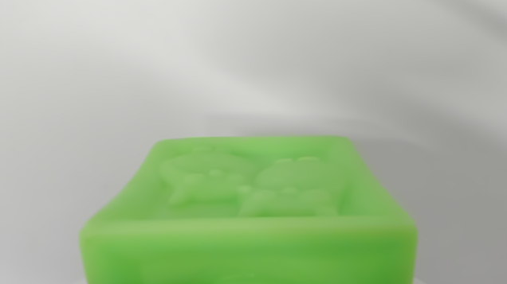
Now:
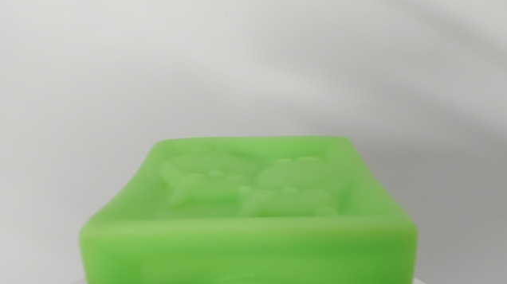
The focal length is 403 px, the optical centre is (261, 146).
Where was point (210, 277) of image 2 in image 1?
moved
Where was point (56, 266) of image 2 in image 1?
out of view
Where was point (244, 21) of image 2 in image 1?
[241, 9]
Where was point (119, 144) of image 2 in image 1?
[57, 189]
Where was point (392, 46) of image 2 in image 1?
[465, 48]
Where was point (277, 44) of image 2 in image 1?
[291, 45]
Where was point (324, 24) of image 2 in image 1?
[364, 14]
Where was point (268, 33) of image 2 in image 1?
[277, 27]
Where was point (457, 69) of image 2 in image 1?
out of view
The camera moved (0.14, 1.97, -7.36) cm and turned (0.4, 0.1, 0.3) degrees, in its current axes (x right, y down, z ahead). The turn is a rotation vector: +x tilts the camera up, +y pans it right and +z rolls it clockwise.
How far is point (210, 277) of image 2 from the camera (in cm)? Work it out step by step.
In image 1: it moved, so can't triangulate
Depth ~ 7.2 cm
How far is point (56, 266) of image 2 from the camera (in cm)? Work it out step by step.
In image 1: out of view, so can't triangulate
Depth ~ 25.5 cm
